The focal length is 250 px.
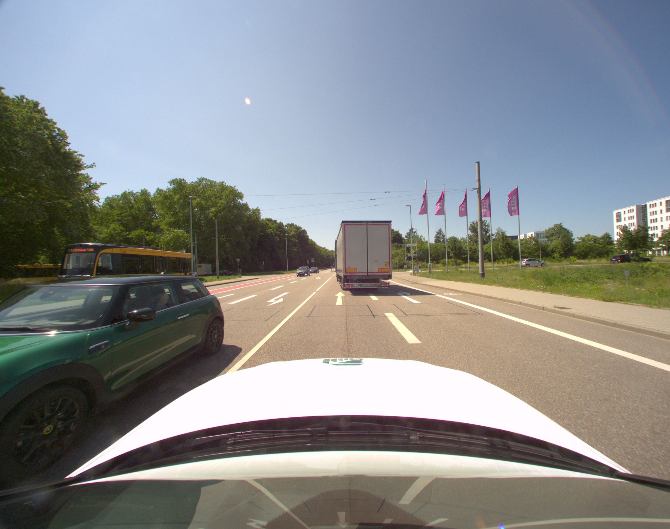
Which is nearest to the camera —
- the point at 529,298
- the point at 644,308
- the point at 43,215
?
the point at 644,308

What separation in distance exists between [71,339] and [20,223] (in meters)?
37.4

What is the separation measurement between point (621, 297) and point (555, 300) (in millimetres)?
1869

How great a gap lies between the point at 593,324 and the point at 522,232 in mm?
36693

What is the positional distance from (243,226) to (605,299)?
195ft

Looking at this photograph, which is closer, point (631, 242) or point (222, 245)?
point (631, 242)

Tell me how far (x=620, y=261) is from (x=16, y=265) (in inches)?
3001

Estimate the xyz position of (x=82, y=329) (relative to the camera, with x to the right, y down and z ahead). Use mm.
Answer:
(-2404, 615, 2346)

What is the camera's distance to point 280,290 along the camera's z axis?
1554cm

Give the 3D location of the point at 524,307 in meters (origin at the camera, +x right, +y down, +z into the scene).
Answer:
(5.99, 1.42, 8.11)

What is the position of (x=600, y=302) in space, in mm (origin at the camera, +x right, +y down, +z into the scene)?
(8344, 1238, 8024)

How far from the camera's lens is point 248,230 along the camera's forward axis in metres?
62.7

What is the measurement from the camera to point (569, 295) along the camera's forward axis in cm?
964

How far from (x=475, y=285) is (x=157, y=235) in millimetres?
65485

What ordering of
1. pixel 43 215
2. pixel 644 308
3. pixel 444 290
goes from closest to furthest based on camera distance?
pixel 644 308
pixel 444 290
pixel 43 215

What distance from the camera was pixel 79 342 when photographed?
222cm

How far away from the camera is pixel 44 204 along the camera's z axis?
74.3 feet

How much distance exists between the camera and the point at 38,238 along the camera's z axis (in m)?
24.6

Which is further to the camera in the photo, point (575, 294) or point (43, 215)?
point (43, 215)

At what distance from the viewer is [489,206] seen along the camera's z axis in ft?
120

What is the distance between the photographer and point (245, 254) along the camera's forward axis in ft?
201

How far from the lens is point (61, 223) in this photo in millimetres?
25912
